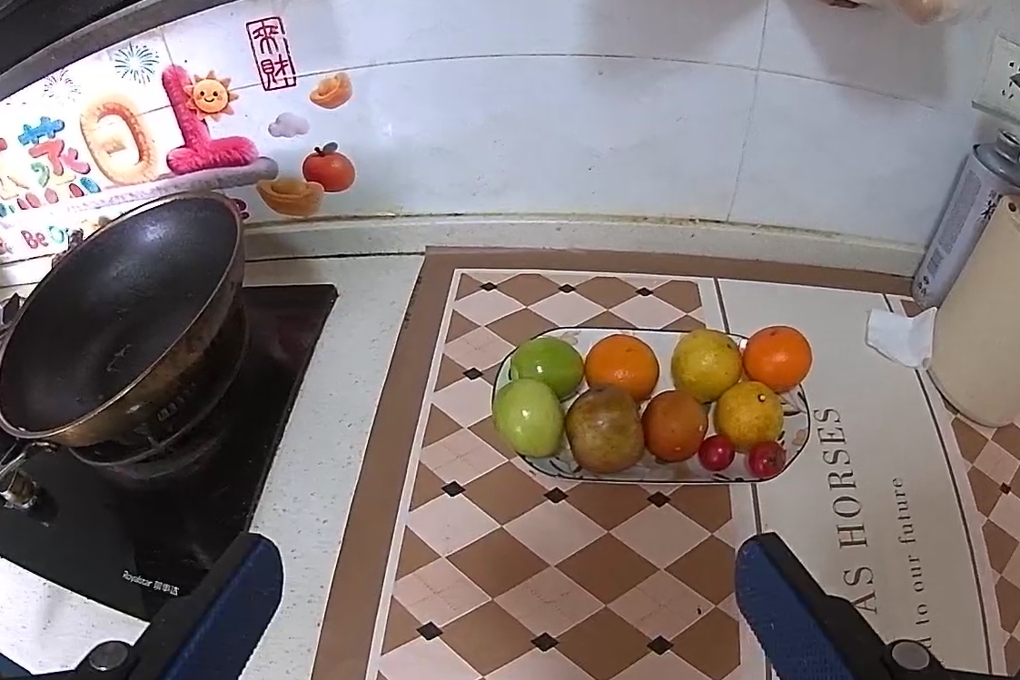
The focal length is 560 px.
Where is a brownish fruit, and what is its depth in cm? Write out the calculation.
Pixel: (604, 431)
Endpoints: (595, 386), (613, 474)
Size in the image = sqrt((613 - 595)^2 + (474 - 386)^2) = 90 px
Real size ≈ 6.7 cm
Depth = focal length * real size / size in the image = 560 * 6.7 / 90 = 41.7 cm
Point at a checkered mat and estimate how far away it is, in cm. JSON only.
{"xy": [549, 621], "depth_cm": 37.4}
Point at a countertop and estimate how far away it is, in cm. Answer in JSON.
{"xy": [354, 268], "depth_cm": 63.0}
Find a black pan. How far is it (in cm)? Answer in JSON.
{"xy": [122, 320], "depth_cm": 50.6}
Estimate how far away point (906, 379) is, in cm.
47.9
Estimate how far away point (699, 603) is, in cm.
37.1
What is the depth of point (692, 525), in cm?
41.2
